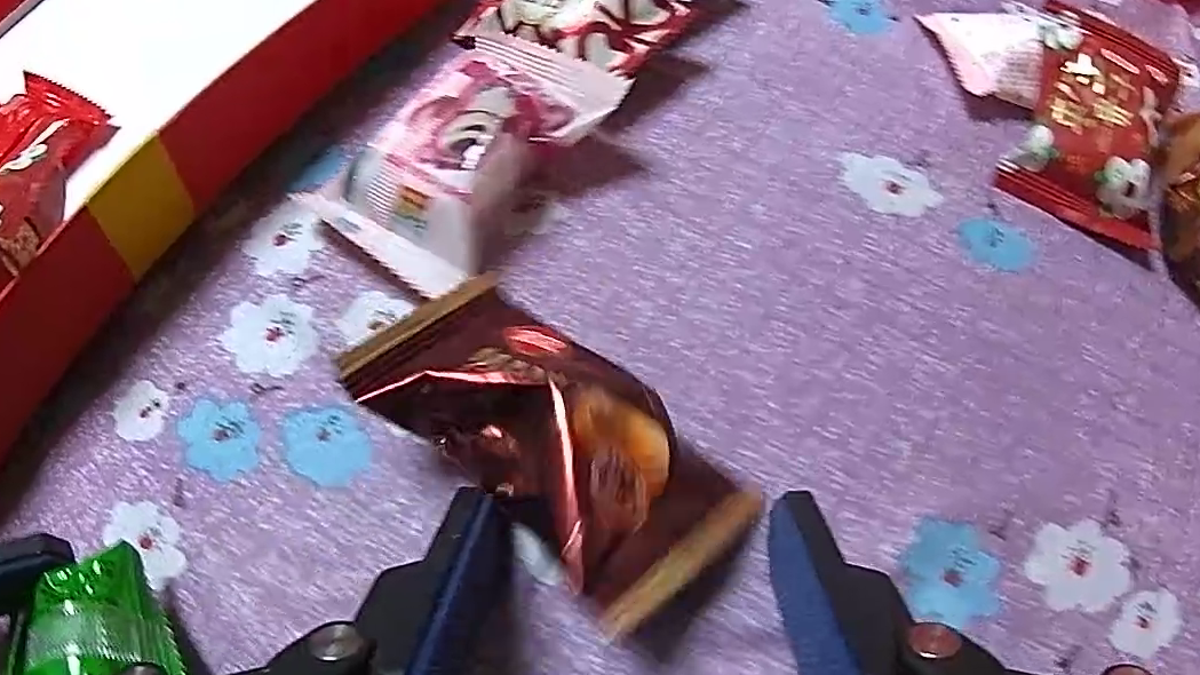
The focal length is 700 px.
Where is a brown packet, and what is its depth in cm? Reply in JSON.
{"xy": [541, 420], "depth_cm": 11.3}
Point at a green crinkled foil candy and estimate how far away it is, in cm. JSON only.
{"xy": [89, 621], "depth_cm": 8.8}
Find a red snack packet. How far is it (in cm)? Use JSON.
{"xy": [1081, 161], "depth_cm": 16.4}
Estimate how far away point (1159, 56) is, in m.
0.169
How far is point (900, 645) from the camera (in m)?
0.076
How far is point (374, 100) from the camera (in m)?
0.194
